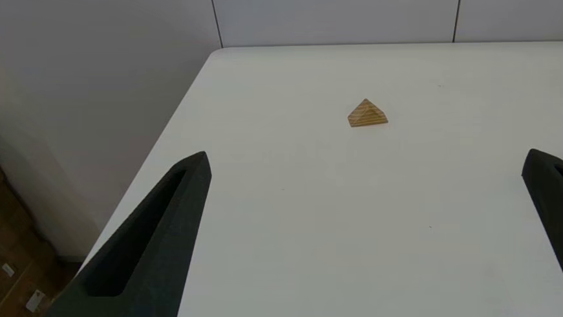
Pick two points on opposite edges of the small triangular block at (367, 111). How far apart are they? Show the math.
Real span: about 4.1 cm
Opposite edges: (349, 114), (381, 110)
Span in the image = sqrt((381 - 349)^2 + (114 - 110)^2) = 32 px
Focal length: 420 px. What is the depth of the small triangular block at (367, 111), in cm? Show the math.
Distance = focal length * real span / span in the image = 420 * 4.1 / 32 = 53.8 cm
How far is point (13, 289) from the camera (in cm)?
105.5
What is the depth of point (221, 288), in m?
0.35
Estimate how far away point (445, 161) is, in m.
0.47
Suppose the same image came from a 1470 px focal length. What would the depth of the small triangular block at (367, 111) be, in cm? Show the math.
Distance = focal length * real span / span in the image = 1470 * 4.1 / 32 = 188.3 cm
